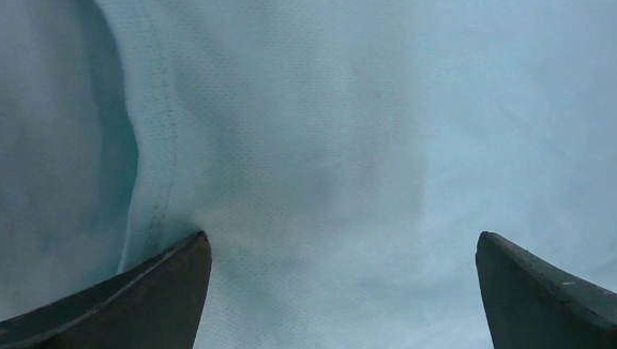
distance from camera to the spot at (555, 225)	247 millimetres.
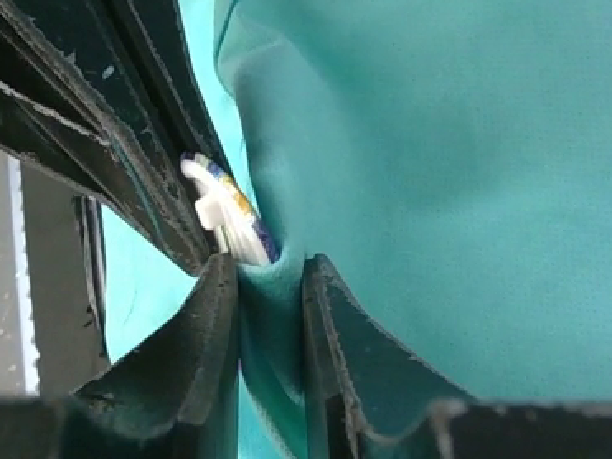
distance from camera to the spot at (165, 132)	143 millimetres.
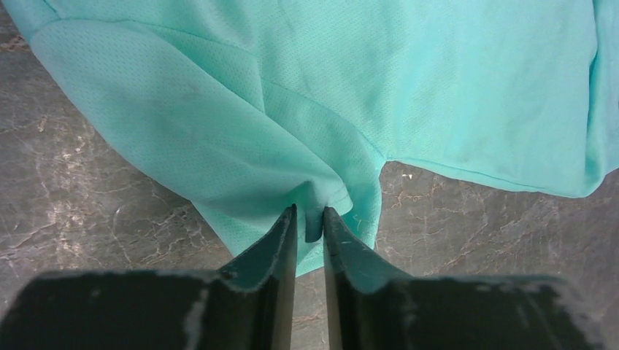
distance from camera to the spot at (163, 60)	108 millimetres.
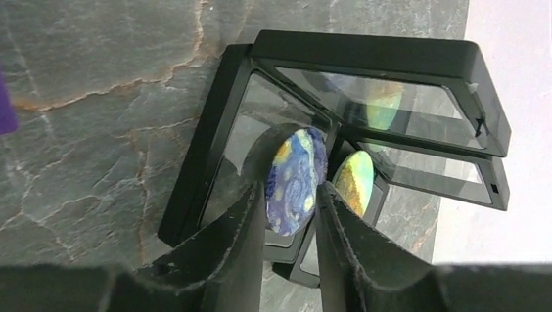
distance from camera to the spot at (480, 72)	96 millimetres.
